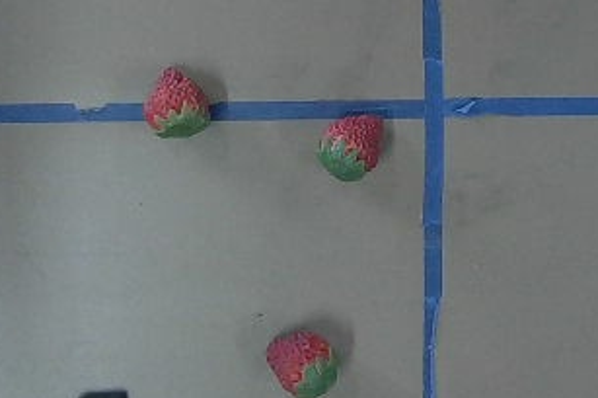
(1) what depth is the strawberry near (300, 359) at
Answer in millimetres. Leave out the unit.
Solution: 457
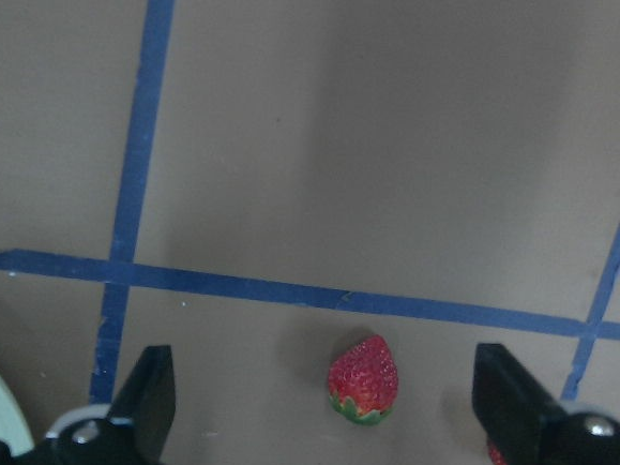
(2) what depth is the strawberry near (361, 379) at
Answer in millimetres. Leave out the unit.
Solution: 214
